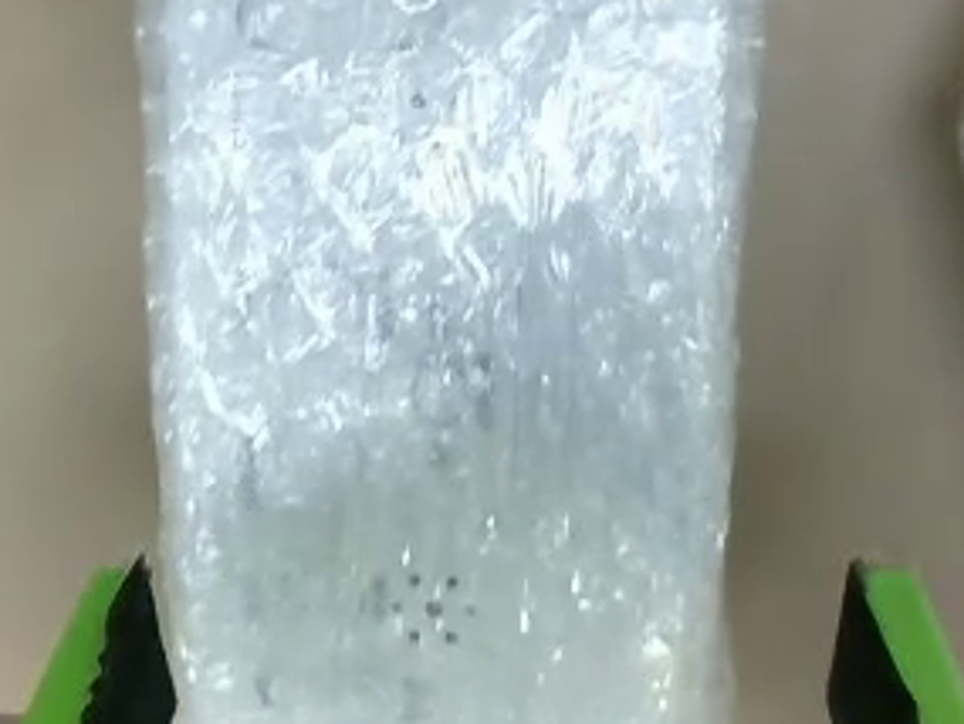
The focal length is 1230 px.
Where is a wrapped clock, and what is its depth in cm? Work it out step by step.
Pixel: (444, 319)
Opposite edges: (148, 290), (739, 256)
Size in pixels = sqrt((739 - 148)^2 + (290 - 256)^2) = 592 px
Actual size ≈ 7.6 cm
Depth = focal length * actual size / size in pixels = 1230 * 7.6 / 592 = 15.8 cm
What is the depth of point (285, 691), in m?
0.17
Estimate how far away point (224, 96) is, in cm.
15.0
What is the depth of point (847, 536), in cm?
20.6
